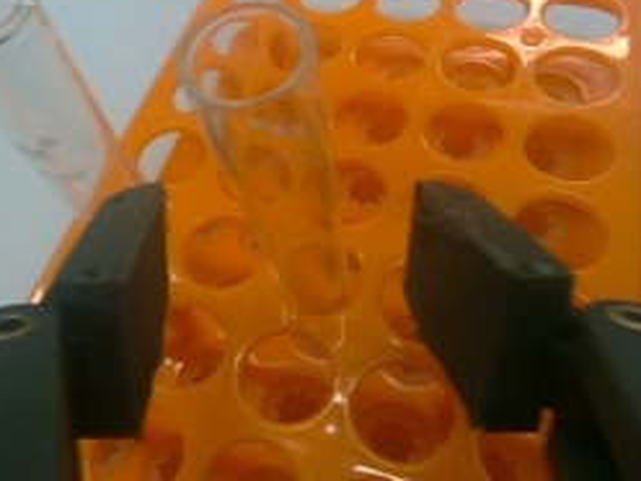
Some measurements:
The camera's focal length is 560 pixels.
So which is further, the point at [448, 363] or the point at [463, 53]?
point at [463, 53]

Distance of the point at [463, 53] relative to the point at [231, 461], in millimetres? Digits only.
120

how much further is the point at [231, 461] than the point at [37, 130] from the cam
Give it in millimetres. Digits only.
24

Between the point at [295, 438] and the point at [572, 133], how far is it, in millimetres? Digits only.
96

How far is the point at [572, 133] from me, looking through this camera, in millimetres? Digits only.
141

